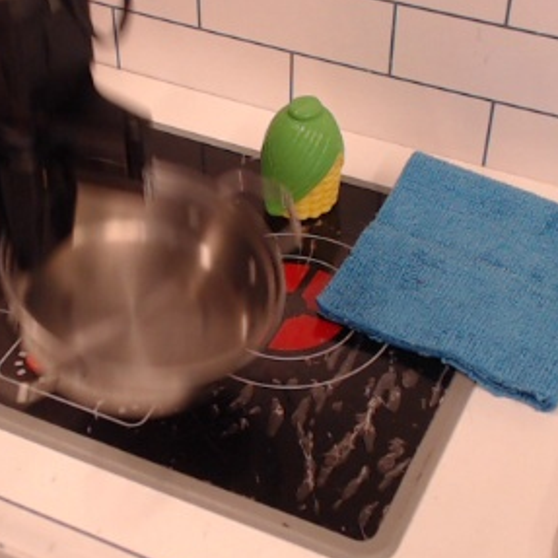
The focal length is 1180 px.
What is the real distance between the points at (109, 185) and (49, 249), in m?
0.038
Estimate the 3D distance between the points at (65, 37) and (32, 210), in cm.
5.9
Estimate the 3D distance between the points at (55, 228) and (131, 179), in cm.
5.1
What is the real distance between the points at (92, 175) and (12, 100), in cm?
3.6
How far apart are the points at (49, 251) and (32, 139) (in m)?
0.043
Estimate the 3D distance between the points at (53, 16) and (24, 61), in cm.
2.1
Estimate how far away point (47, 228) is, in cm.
41.0
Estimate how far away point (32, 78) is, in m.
0.380
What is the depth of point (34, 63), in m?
0.379
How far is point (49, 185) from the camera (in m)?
0.398
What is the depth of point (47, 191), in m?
0.399
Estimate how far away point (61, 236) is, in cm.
43.6
